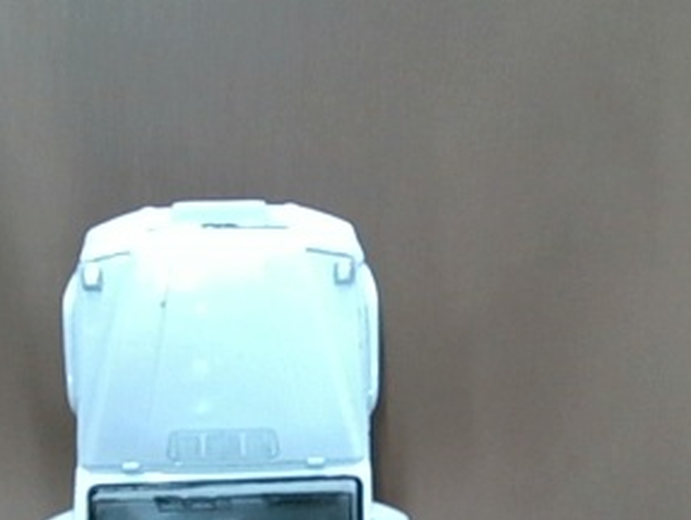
- Along the viewing direction, how far away is the white hood at (220, 381)? [centimetres] Use a full sentence.
- The white hood at (220, 381) lies at roughly 14 cm from the camera.
